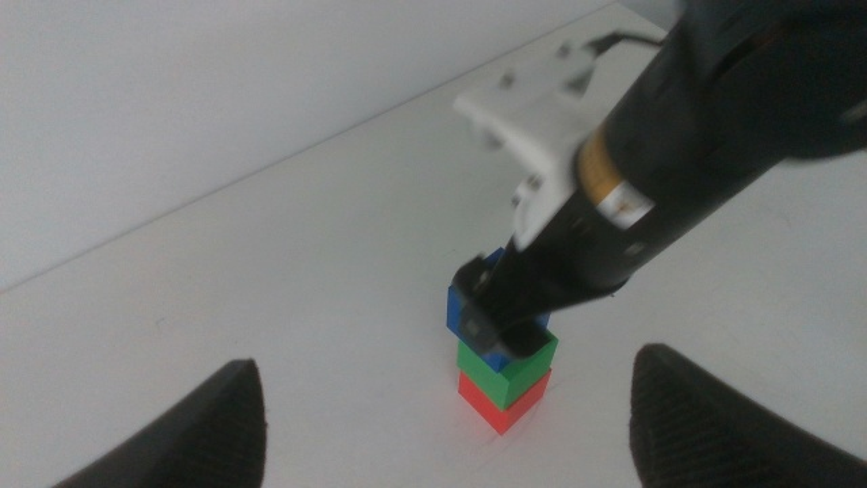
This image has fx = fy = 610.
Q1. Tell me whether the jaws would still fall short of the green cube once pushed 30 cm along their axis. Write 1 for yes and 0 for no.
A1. 0

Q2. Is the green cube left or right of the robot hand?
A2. right

